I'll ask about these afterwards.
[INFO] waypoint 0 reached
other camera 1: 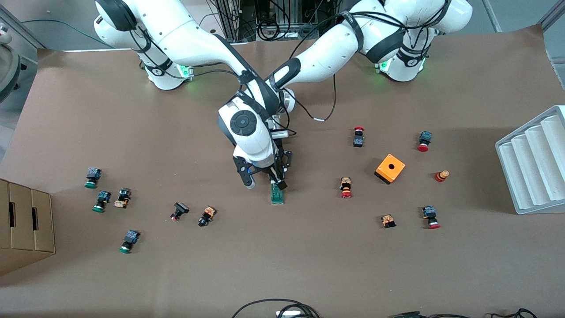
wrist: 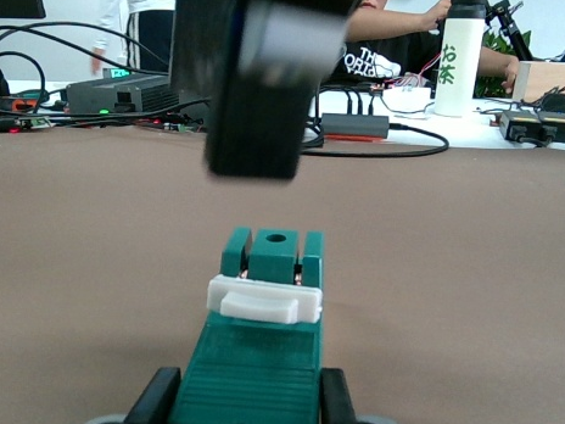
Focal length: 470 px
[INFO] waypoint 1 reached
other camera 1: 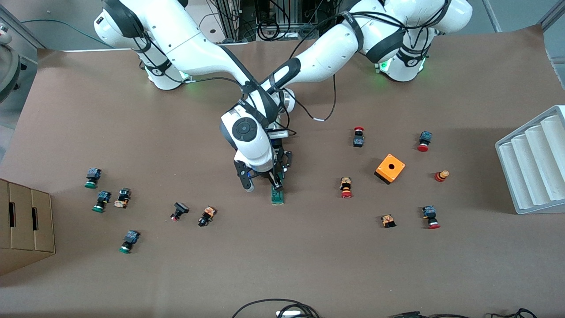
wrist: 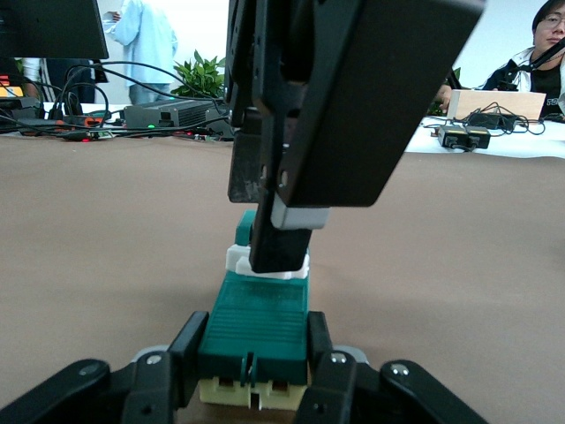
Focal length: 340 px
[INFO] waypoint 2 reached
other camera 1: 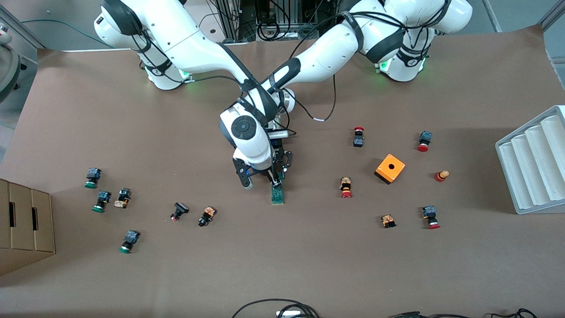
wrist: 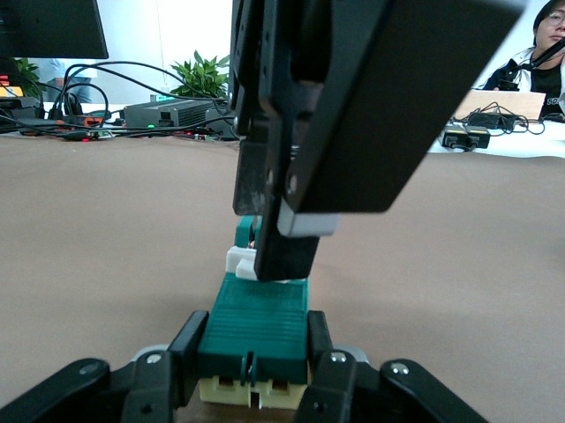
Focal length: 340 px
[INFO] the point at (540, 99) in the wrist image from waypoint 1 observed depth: 1059 millimeters
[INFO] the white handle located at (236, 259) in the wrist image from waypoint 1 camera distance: 168 millimeters
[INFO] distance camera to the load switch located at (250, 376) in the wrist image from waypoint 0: 145 millimeters
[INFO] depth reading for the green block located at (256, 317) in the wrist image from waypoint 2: 147 millimeters
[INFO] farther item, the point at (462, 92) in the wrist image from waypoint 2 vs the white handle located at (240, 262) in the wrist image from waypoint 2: the white handle located at (240, 262) in the wrist image from waypoint 2
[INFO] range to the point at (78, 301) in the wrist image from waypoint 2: 203 millimeters
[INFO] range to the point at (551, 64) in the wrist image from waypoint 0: 1092 millimeters
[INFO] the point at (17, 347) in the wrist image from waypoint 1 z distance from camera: 171 millimeters
